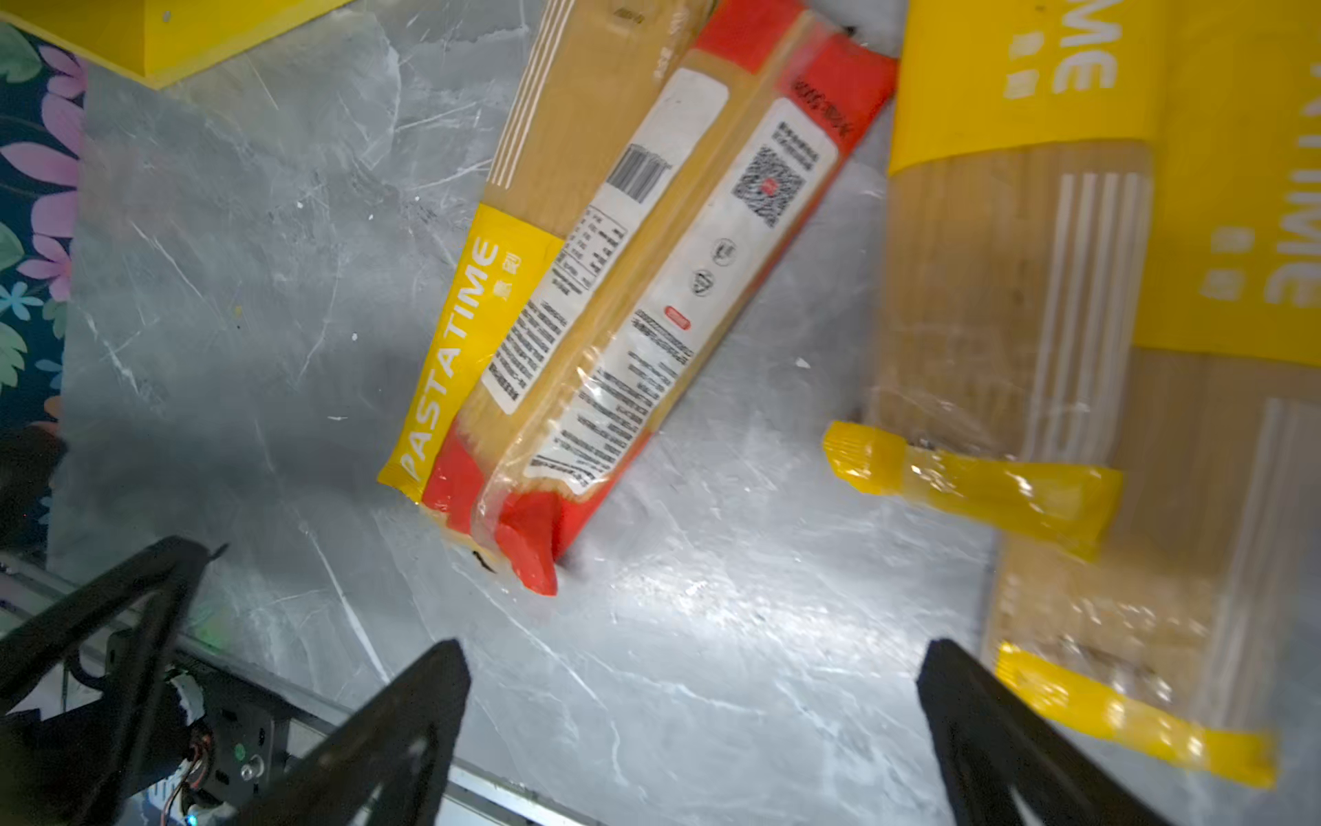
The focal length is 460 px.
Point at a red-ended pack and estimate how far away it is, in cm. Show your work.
Location: (777, 93)
Edge pixels: (573, 231), (723, 332)
Apparent size = √((723 − 573)² + (332 − 231)²) = 181 px
Physical size ≈ 8.2 cm
Distance from the camera = focal length × physical size / apparent size = 460 × 8.2 / 181 = 20.8 cm
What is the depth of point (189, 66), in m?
0.357
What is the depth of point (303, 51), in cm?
32.5
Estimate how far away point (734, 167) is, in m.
0.195
